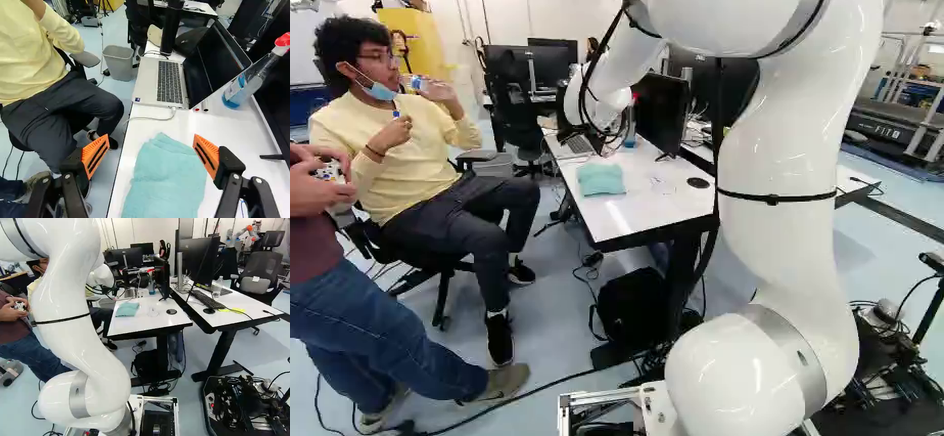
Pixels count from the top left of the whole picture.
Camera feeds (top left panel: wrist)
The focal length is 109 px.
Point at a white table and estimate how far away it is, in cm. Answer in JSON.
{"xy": [226, 141], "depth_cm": 37.0}
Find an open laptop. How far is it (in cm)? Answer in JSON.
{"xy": [170, 81], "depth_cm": 48.9}
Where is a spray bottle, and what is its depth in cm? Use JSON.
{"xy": [243, 88], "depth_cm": 37.8}
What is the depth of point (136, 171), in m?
0.279
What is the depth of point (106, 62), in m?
1.351
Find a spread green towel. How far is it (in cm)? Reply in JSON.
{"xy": [166, 182], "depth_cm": 26.1}
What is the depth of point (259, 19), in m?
1.907
